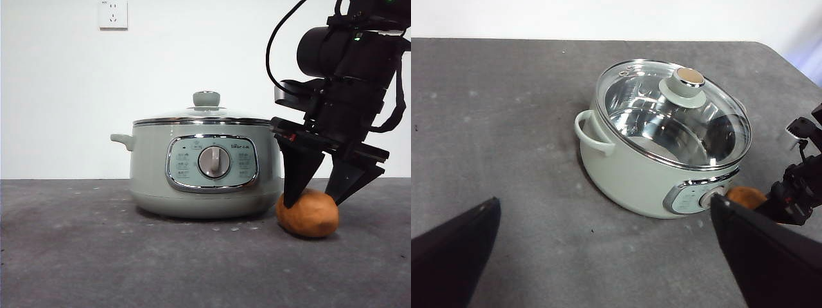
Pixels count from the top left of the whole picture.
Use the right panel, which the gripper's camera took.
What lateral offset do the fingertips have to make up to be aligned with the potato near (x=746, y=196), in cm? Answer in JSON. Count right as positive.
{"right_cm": 22.3}
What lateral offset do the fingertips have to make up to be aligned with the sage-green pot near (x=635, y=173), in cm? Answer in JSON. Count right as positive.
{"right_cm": 3.8}
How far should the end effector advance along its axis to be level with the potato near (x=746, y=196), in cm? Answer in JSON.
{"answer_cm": 32.3}
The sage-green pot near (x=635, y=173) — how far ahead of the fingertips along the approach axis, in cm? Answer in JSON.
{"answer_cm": 24.8}
